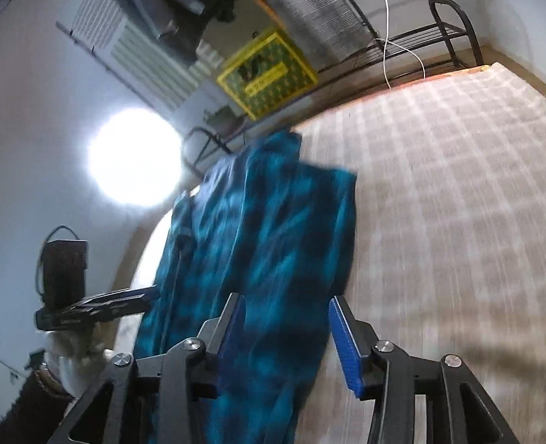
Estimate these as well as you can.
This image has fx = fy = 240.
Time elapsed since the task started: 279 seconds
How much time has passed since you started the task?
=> 279 seconds have passed since the task started.
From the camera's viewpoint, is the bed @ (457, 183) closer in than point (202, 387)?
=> no
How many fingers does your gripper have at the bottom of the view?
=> Your gripper has two fingers there.
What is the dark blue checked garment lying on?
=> It is lying on a bed with a pale checked cover.
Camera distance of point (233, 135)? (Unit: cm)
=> approximately 109.9 centimetres
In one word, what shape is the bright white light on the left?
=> Round
